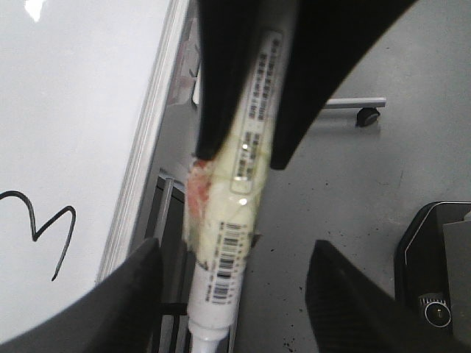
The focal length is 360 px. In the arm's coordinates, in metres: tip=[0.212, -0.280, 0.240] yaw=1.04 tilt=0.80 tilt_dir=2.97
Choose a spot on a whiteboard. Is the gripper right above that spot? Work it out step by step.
Whiteboard: at (77, 59)
Going straight down, the gripper lands at: (234, 264)
Error right in the image ≈ -0.155 m
Error up in the image ≈ 0.165 m
Image right, in the arm's axes = (cos(yaw), sin(yaw)) = (cos(1.04), sin(1.04)) = (0.506, 0.862)
Image up, in the arm's axes = (-sin(yaw), cos(yaw)) = (-0.862, 0.506)
Move = error right × image right + error up × image up = -0.155 × (0.506, 0.862) + 0.165 × (-0.862, 0.506) = (-0.221, -0.050) m
New position = tip + move = (0.212, -0.280) + (-0.221, -0.050) = (-0.009, -0.330) m
Distance to move = √((-0.221)² + (-0.050)²) = 0.227 m
Lined up (within 0.02 m)? 0.227 ≥ 0.02, so no
